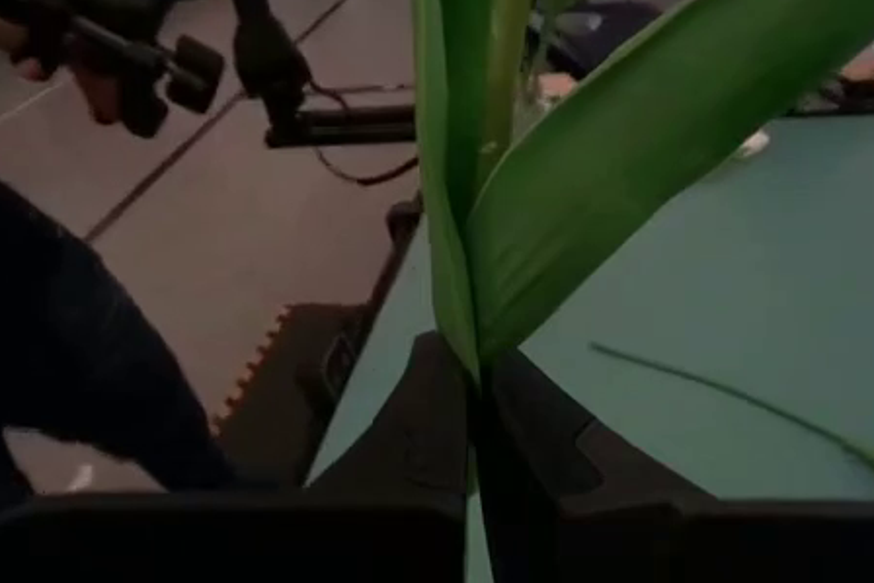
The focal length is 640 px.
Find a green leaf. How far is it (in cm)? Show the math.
Position in the image: (705, 77)
Endpoints: (662, 18), (754, 130)
Size in pixels = √((754 - 662)² + (130 - 18)²) = 145 px
True size ≈ 2.1 cm
Distance = focal length × true size / size in pixels = 640 × 2.1 / 145 = 9.3 cm
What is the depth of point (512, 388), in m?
0.08
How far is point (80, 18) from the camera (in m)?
0.52
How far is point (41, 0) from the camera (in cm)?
50.8
